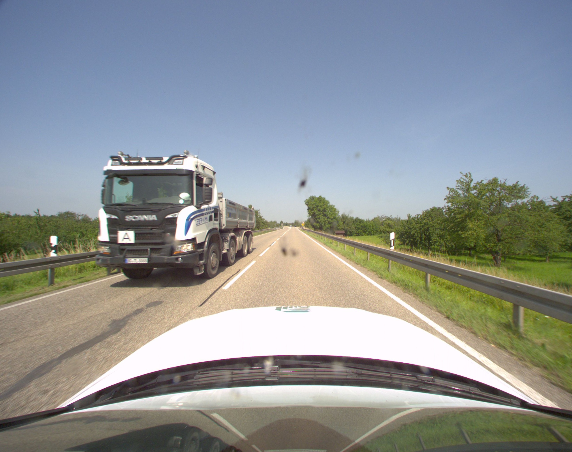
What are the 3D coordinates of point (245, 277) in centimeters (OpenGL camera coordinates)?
(-130, -153, -633)

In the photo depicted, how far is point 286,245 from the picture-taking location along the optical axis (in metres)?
16.6

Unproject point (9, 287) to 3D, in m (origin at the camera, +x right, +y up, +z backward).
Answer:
(-7.92, -1.76, -6.04)

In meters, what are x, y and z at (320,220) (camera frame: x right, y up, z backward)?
(7.43, 0.94, -52.94)

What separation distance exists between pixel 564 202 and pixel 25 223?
90.8 meters

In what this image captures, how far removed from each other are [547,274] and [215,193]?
28.2m

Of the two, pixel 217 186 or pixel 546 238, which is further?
pixel 546 238

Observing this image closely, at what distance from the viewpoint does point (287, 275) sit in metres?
6.46

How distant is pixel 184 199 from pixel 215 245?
8.66ft

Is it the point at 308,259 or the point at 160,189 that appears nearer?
the point at 160,189

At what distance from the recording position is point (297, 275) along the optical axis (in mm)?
6516

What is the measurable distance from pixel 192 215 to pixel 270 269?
10.2 feet

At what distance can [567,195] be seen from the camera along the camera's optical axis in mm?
37536

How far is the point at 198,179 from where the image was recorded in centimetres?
632

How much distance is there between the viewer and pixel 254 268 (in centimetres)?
766

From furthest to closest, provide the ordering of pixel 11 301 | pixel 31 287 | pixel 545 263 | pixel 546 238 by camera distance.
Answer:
pixel 545 263 → pixel 546 238 → pixel 31 287 → pixel 11 301

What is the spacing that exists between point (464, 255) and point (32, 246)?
181 feet

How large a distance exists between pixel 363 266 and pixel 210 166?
21.1 ft

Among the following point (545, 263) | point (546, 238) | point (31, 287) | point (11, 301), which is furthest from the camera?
point (545, 263)

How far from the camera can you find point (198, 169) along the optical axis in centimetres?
639

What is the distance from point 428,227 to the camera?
31855 mm

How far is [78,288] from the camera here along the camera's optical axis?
539 centimetres

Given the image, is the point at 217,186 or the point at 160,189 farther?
the point at 160,189
